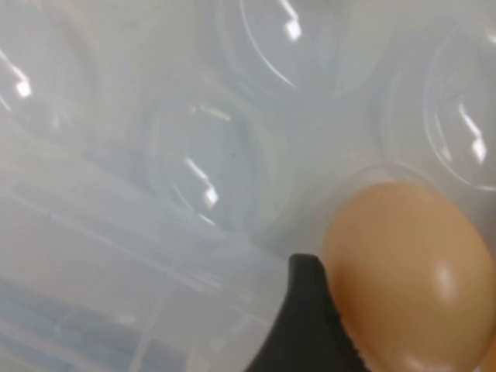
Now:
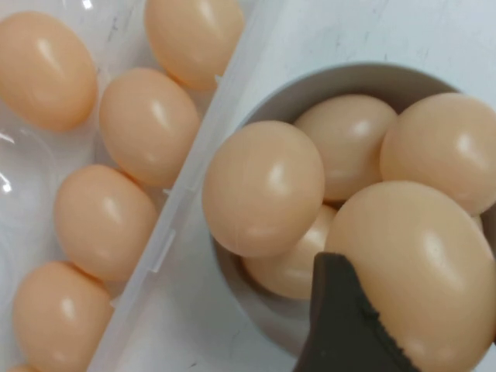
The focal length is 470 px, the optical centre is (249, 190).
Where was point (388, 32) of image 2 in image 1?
out of view
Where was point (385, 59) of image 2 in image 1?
out of view
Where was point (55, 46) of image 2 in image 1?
out of view
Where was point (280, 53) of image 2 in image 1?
out of view
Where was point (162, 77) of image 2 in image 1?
out of view
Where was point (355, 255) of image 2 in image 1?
moved
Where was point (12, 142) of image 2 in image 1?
out of view
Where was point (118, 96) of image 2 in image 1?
out of view
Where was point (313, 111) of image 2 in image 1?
out of view
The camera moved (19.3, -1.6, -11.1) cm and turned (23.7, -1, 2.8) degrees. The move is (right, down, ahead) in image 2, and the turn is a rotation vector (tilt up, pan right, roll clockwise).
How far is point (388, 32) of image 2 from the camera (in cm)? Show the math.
Same point in image 1: out of view, so can't triangulate
Depth by eye: about 23.7 cm
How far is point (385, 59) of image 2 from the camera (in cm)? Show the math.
Same point in image 1: out of view, so can't triangulate
Depth by eye: about 23.6 cm
